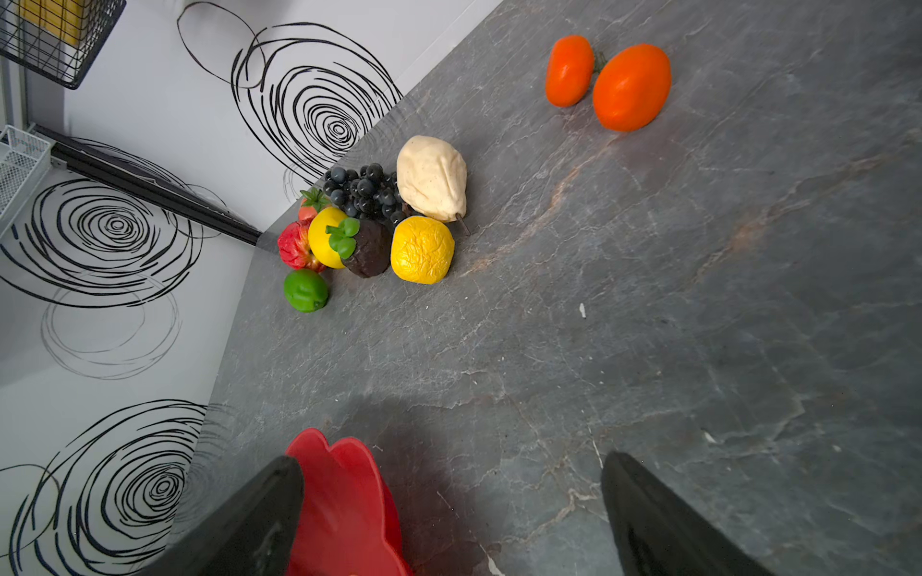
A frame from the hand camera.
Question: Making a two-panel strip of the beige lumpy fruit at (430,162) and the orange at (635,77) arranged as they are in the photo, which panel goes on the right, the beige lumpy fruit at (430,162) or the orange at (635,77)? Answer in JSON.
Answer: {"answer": "the orange"}

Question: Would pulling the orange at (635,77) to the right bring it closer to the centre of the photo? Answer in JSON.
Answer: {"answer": "no"}

